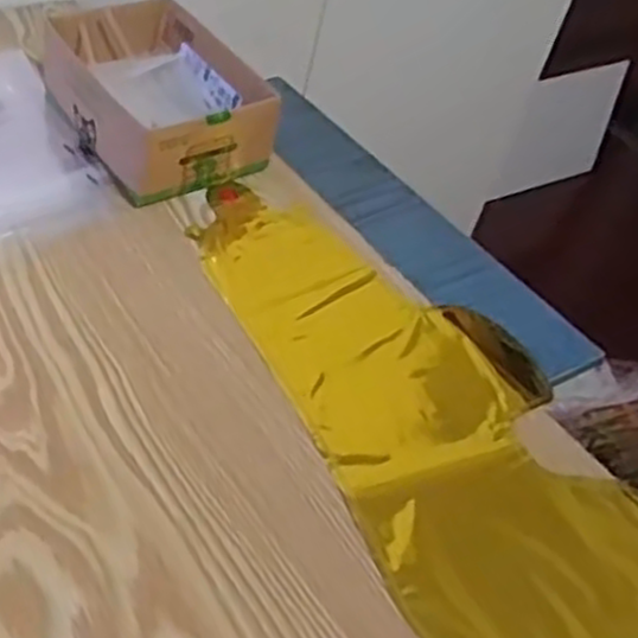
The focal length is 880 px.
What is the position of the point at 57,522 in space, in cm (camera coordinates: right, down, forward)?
(-13.9, 10.8, 45.8)

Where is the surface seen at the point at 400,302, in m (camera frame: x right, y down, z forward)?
(0.052, -0.013, 0.630)

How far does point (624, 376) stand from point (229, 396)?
66.2cm

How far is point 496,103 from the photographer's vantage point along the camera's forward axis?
1.524 metres

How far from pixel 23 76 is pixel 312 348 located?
36.9cm

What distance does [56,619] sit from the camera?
0.424 meters

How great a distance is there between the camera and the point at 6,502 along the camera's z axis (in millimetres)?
459

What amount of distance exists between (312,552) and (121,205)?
0.959 feet

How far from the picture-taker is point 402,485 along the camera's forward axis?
0.528 metres

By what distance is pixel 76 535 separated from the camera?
456 millimetres

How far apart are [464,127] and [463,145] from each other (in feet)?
0.111

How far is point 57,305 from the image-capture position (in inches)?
22.17

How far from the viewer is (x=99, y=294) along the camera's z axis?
0.576m

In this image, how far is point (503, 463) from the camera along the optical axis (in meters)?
0.556

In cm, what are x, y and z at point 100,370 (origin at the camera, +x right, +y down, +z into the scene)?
(-13.7, 3.2, 53.5)

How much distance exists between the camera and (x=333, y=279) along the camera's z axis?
63.1 centimetres

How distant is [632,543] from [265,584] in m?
0.212

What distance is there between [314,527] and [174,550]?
0.260 feet
